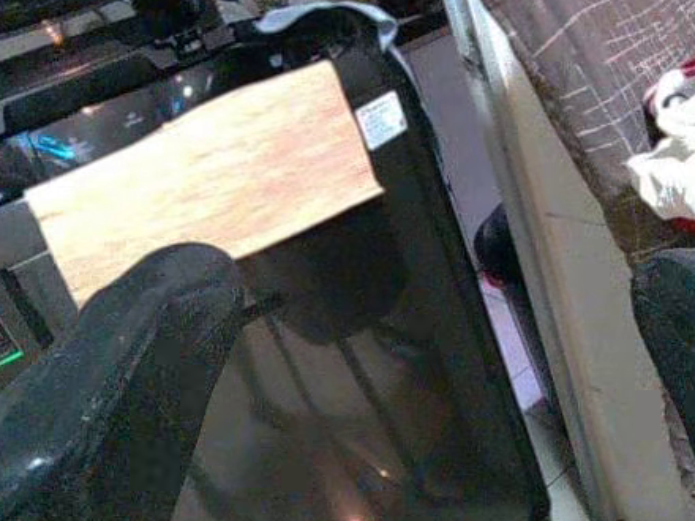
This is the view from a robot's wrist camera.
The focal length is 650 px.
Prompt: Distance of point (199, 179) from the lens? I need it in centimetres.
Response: 60.7 cm.

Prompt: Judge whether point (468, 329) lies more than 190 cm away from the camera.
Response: no

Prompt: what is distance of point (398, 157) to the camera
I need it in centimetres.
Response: 74.3 cm.

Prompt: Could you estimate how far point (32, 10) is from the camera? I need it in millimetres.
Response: 711 mm from the camera.

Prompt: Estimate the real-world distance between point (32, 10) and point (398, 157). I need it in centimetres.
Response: ~44.3 cm

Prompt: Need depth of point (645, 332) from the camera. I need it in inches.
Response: Depth: 4.0 in.

